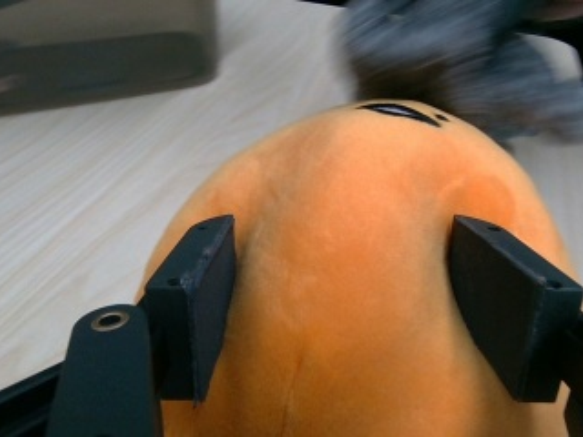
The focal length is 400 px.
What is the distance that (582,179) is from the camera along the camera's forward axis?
242 mm

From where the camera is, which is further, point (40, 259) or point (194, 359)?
point (40, 259)

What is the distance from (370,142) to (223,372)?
0.061 m

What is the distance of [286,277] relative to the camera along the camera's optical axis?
0.083m

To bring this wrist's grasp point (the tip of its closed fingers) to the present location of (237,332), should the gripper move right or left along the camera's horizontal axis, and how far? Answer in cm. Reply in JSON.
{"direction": "left", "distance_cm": 2.6}

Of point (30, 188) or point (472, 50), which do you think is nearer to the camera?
point (472, 50)

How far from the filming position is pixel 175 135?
0.273 m

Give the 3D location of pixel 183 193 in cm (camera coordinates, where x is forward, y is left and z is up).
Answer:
(23.1, 6.2, 1.4)

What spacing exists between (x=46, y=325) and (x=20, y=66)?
19.2 centimetres

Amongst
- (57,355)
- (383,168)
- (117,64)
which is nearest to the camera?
(383,168)

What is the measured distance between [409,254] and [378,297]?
1.2 cm

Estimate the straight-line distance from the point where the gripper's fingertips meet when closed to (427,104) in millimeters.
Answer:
62

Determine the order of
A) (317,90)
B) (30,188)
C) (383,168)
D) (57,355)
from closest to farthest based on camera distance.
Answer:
(383,168) < (57,355) < (30,188) < (317,90)

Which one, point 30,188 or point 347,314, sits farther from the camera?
point 30,188

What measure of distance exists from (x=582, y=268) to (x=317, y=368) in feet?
0.604

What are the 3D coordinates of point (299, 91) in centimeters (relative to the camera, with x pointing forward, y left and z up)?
(31.7, -0.7, 10.1)

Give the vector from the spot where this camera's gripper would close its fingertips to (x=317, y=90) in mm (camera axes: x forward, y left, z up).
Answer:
(206, -7, 111)

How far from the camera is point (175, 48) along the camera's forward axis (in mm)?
296

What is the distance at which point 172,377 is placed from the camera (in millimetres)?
71

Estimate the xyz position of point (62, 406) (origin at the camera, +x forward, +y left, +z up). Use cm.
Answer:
(4.9, 2.8, -2.3)

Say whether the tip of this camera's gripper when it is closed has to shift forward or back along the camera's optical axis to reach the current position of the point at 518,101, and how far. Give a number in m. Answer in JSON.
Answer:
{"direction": "forward", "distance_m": 0.020}

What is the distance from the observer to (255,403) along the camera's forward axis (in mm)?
77

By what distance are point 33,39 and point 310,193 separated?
26.8cm

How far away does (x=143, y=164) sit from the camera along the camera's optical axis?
9.86 inches

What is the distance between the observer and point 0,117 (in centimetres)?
28.7

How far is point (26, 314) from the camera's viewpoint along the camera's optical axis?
0.176 m

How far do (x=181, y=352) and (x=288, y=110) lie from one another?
251 mm
